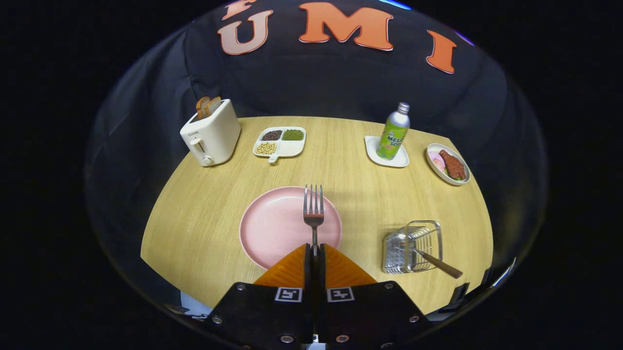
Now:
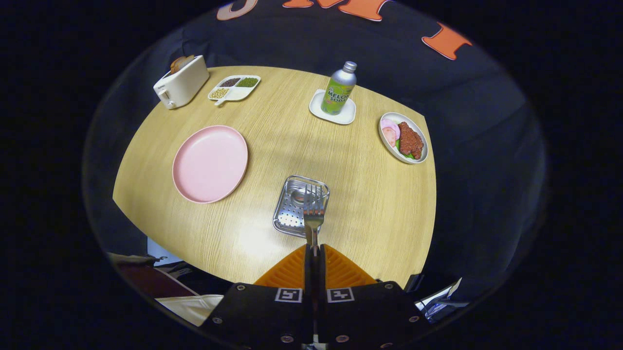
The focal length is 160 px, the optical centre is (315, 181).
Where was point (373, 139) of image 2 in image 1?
[428, 173]
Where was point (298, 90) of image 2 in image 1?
[347, 139]
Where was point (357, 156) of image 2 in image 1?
[425, 193]
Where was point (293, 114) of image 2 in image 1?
[356, 165]
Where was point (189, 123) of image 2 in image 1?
[240, 183]
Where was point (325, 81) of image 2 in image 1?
[365, 126]
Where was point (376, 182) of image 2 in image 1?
[446, 210]
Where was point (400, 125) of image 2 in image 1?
[441, 154]
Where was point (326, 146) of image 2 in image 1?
[399, 191]
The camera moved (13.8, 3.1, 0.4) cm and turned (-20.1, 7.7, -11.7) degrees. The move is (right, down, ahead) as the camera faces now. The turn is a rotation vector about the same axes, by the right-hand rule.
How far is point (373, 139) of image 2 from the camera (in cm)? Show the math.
Same point in image 1: (428, 173)
Lens distortion: too large to triangulate
Depth by eye ≈ 40.7 cm
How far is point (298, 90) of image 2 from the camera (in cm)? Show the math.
Same point in image 1: (347, 139)
Lens distortion: too large to triangulate
Depth by eye ≈ 42.3 cm
